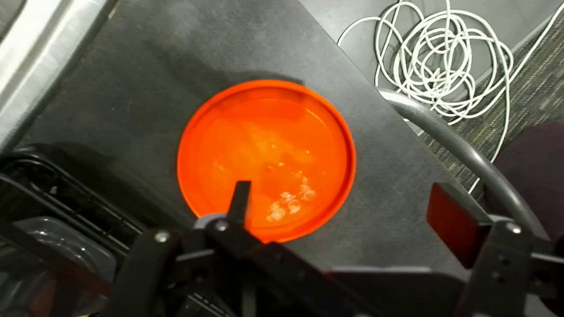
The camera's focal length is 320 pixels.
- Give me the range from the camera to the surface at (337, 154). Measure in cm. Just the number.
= 29.1
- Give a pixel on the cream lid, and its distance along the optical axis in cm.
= no cream lid in view
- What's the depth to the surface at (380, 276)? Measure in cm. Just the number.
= 9.3
